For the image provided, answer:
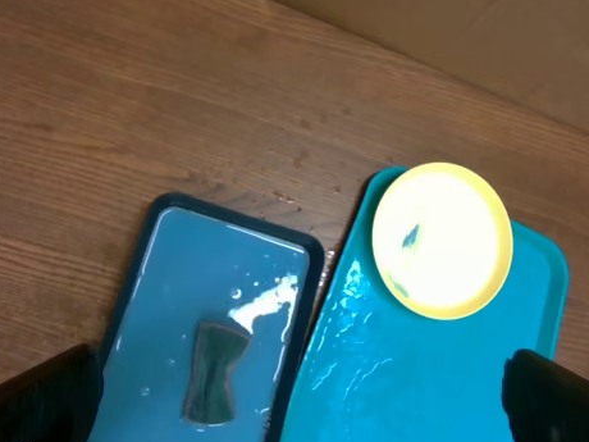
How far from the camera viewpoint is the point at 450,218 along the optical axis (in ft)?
1.703

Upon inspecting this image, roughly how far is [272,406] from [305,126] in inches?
12.66

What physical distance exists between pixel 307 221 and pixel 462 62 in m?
0.306

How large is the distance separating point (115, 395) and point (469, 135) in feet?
1.734

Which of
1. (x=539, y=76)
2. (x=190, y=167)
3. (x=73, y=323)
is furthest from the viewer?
(x=539, y=76)

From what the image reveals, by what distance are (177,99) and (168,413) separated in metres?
0.336

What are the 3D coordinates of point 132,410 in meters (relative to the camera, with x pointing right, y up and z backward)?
(-0.157, -0.184, -0.405)

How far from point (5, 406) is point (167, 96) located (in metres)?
0.456

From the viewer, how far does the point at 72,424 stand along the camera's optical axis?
8.5 centimetres

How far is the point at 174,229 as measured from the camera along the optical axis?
44.5 centimetres

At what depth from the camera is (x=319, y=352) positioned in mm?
461

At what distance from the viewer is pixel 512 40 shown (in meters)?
0.495

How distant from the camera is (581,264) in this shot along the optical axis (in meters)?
0.568

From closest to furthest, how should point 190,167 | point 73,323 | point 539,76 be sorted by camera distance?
point 73,323
point 190,167
point 539,76

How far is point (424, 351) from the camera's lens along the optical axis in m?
0.489

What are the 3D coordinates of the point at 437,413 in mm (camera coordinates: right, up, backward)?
(166, -224, -478)

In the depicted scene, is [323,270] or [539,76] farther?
[539,76]

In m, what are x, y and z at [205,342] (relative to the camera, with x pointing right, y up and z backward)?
(-0.091, -0.125, -0.428)

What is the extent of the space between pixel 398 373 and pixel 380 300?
8.5 centimetres

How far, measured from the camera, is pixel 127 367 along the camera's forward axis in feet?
1.347

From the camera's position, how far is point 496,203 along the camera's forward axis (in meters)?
0.514

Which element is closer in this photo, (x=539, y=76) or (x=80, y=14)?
(x=80, y=14)

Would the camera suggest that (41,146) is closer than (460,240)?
Yes
